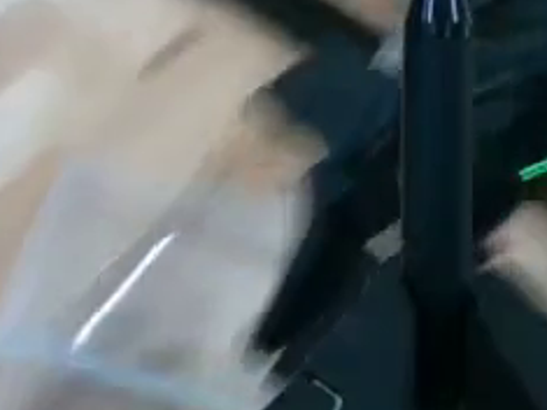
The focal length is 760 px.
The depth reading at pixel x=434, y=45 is 9.3 cm.
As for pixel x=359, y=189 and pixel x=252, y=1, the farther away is pixel x=252, y=1.
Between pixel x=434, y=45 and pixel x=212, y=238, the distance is 37.0 cm.
